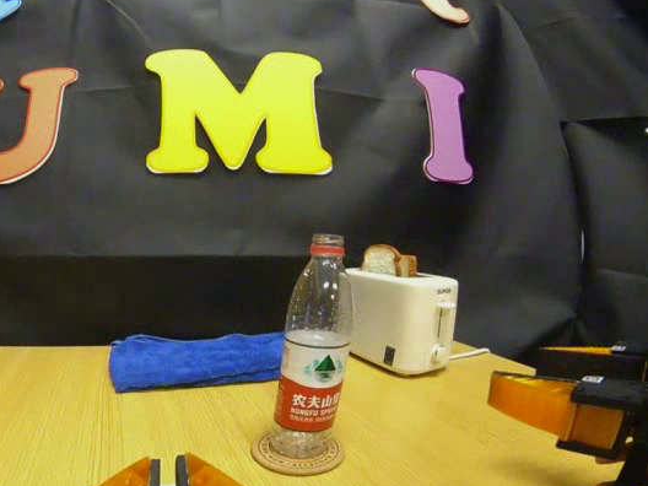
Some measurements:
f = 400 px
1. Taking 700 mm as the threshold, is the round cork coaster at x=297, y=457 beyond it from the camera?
No
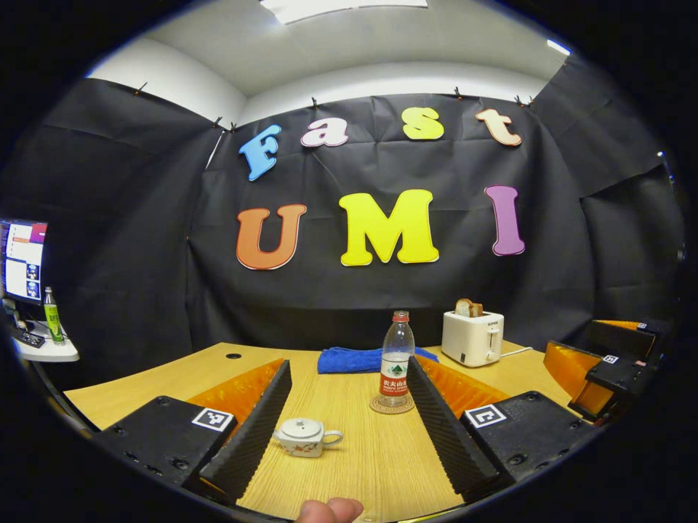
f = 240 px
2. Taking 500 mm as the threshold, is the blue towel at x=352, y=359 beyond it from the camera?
Yes
